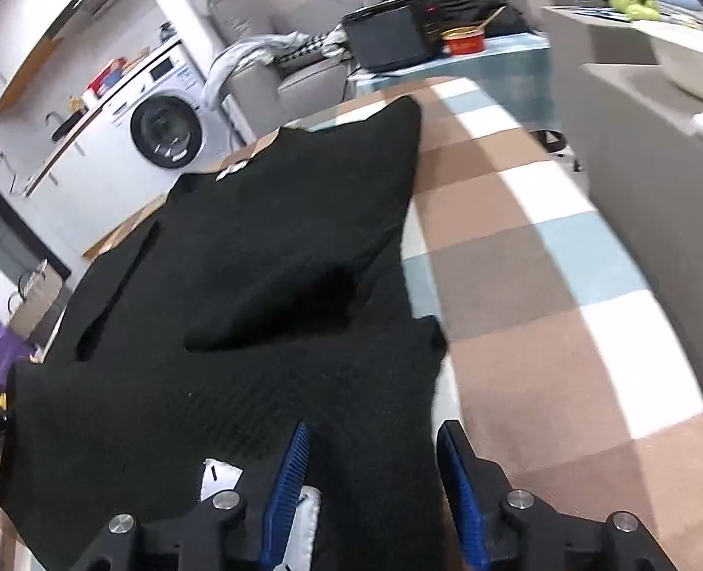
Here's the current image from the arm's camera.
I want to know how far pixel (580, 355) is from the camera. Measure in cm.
Around 14.1 centimetres

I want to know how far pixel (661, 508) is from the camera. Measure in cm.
Around 8.1 centimetres

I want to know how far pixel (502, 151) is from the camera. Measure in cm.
Around 27.5 centimetres

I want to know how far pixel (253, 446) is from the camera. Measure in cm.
Around 15.5 centimetres

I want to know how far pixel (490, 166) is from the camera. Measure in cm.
Around 26.5 centimetres

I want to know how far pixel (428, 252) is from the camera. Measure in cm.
Around 22.4 centimetres

